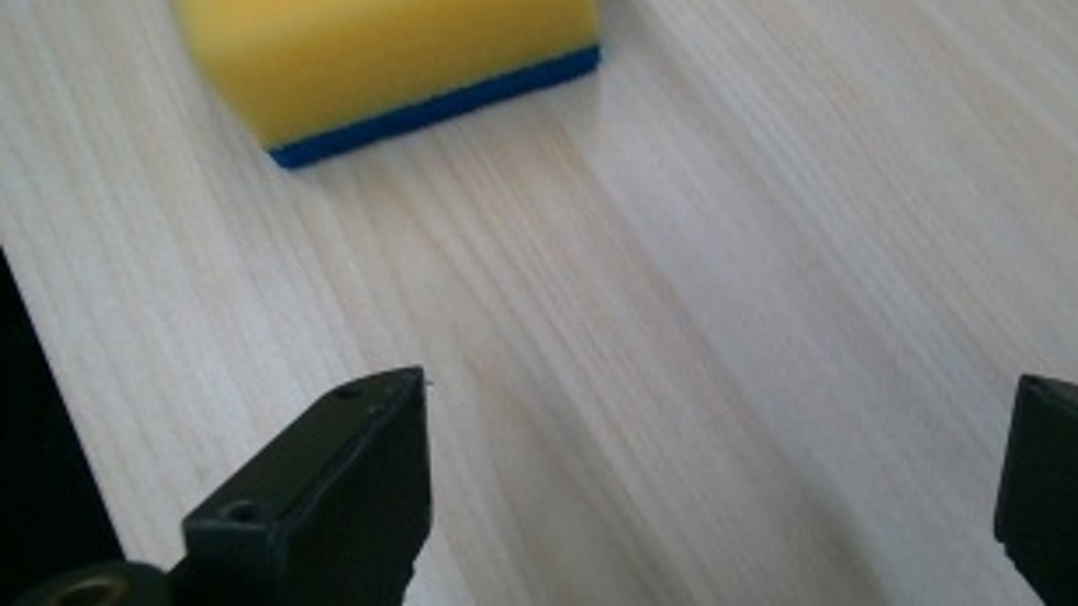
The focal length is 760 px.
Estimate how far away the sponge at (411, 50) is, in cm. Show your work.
Real size ≈ 7.1 cm
Endpoints: (190, 50), (596, 50)
Size in pixels = 596 - 190 = 406 px
Depth = focal length · real size / size in pixels = 760 · 7.1 / 406 = 13.3 cm
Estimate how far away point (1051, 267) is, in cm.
14.4
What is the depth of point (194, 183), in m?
0.153
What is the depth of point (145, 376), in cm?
14.1
